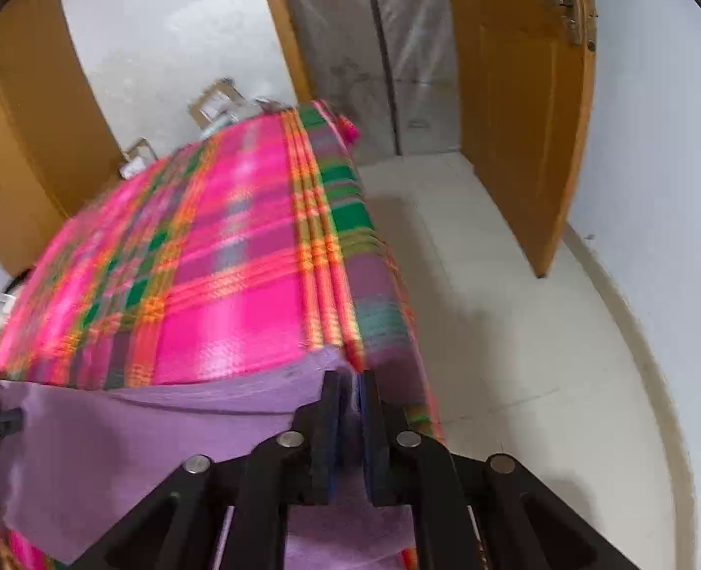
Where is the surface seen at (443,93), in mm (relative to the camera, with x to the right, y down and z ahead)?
(526, -1091, 1418)

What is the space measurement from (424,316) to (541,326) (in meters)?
0.412

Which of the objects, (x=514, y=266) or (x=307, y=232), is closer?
(x=307, y=232)

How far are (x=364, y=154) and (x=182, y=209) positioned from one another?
1.559 meters

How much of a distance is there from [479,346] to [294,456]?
3.016 ft

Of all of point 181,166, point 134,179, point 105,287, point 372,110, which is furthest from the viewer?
point 372,110

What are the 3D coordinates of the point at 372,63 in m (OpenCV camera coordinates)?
(0.115, -1.164, 1.281)

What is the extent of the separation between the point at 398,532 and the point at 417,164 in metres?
1.795

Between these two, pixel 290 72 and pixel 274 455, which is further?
pixel 290 72

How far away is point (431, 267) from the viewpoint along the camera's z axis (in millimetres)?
1122

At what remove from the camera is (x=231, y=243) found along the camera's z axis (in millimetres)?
246

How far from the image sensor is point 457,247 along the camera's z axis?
1.162 m

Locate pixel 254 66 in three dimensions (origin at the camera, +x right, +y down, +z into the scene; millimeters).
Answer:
(-415, -953, 1019)

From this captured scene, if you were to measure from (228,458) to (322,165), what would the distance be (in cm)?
28.5

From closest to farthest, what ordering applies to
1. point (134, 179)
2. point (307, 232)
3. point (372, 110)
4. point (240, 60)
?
point (307, 232)
point (134, 179)
point (240, 60)
point (372, 110)

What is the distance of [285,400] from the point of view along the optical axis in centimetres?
13.1

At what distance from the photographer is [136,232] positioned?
324mm

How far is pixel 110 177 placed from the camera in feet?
3.530

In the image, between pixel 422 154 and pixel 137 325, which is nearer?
pixel 137 325

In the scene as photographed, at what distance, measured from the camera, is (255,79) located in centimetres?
106.4

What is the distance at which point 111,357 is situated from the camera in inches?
7.50

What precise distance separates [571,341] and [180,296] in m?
1.058

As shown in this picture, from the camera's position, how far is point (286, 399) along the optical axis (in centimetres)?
13.1
